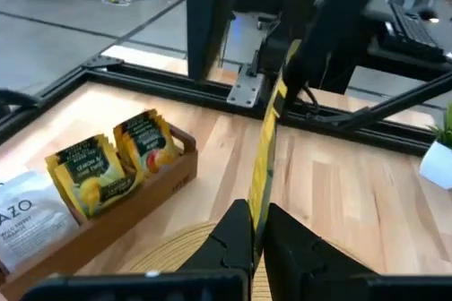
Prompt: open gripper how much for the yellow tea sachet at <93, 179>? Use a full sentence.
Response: Width-wise, the yellow tea sachet at <93, 179> comes in at 6.4 cm.

